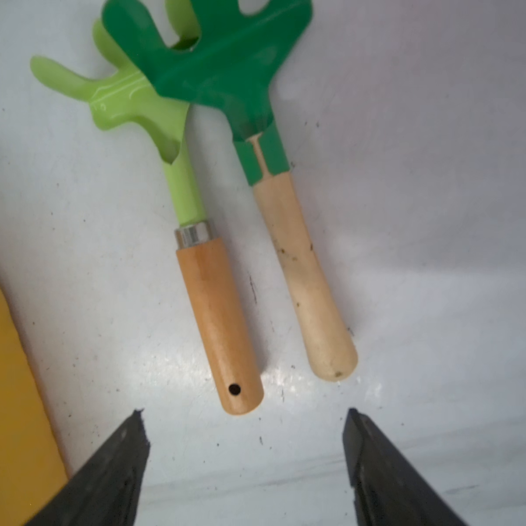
Looking at this image, is the gripper to the left of the pale wooden handle? (yes/no)
Answer:
Yes.
Determine whether the gripper lies to the right or left of the steel collar in image coordinates.
Answer:
Right.
Is the gripper's fingertip position past the pale wooden handle after moving 2 cm forward? (yes/no)
Answer:
No.
